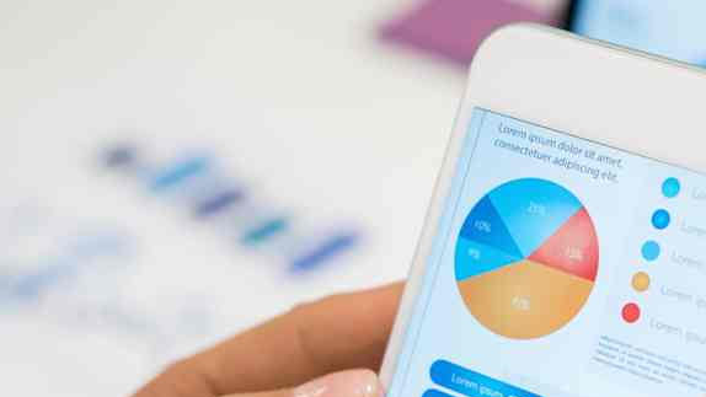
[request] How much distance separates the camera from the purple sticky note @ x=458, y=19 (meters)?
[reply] 0.655 meters
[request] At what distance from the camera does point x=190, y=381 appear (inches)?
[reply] 15.6 inches
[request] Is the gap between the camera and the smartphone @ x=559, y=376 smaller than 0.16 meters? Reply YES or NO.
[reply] NO
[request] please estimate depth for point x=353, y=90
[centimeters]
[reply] 63.2 centimeters
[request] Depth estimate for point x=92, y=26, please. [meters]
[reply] 0.653 meters
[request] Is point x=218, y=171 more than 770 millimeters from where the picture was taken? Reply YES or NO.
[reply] NO
